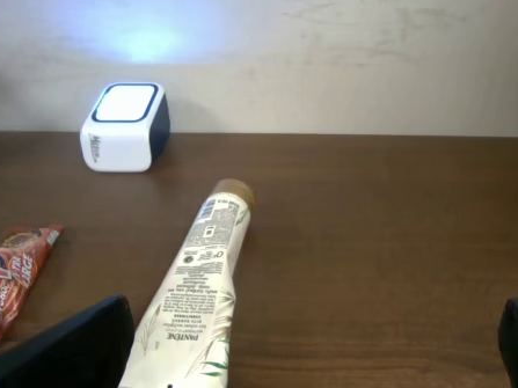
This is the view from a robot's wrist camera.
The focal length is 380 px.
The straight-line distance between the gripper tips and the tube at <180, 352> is 18.8 cm.
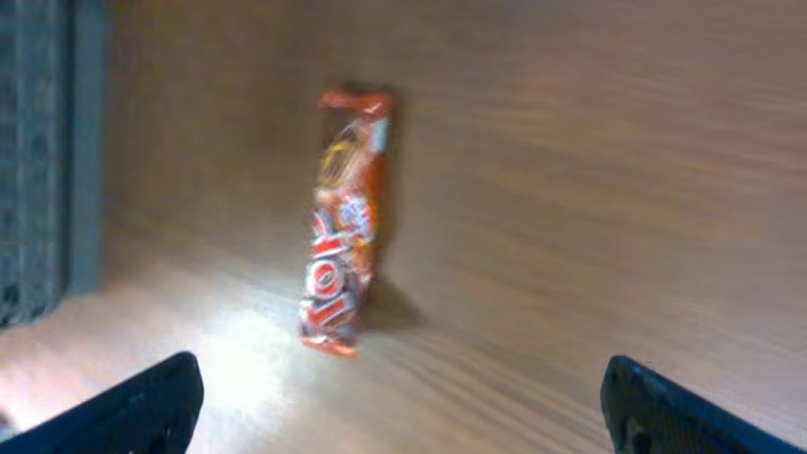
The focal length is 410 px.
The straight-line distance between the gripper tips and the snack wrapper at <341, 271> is 16.9 cm.
